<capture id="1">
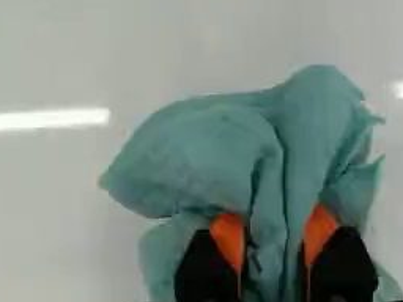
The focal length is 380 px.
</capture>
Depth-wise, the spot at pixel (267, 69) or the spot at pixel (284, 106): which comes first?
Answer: spot at pixel (284, 106)
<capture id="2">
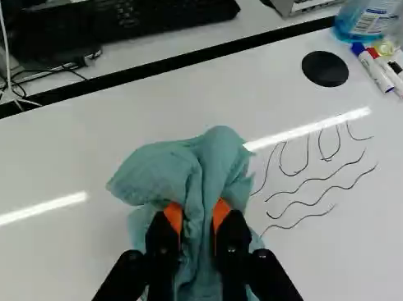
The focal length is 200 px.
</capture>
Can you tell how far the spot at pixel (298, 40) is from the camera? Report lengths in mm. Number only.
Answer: 433
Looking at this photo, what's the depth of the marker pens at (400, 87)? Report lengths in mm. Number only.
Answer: 371
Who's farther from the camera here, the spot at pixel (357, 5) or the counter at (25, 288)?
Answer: spot at pixel (357, 5)
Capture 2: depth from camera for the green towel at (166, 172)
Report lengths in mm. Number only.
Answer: 160
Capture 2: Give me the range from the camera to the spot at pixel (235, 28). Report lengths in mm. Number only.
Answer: 437
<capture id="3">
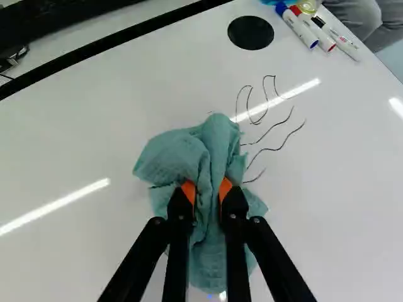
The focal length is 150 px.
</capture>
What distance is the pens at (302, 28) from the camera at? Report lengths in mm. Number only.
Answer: 273
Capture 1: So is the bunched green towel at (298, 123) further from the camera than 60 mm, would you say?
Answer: yep
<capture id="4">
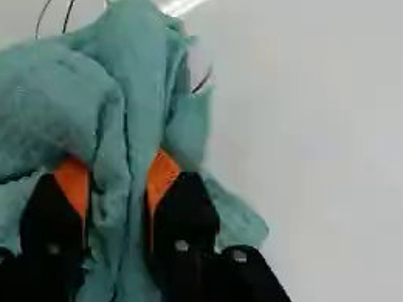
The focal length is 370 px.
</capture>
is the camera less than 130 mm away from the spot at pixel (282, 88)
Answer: nope
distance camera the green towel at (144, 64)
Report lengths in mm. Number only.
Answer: 150
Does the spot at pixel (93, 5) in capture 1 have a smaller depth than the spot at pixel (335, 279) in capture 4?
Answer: nope
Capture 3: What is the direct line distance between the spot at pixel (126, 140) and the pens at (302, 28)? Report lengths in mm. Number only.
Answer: 373
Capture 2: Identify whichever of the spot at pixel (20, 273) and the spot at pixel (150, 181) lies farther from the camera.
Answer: spot at pixel (20, 273)
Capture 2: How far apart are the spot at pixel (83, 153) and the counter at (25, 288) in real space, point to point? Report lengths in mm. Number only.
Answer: 201
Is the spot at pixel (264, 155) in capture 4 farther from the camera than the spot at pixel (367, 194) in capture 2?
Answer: nope
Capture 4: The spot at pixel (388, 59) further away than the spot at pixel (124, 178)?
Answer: yep
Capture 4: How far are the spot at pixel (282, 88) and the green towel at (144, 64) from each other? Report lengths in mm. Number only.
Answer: 120
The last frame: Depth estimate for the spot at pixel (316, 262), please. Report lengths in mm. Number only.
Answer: 233
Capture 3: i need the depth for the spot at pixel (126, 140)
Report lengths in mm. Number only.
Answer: 234
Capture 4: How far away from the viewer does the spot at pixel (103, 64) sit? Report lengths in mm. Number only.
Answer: 151
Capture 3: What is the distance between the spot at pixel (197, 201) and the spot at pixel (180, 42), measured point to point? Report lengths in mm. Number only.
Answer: 299
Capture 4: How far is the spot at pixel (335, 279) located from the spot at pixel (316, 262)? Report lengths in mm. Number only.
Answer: 13
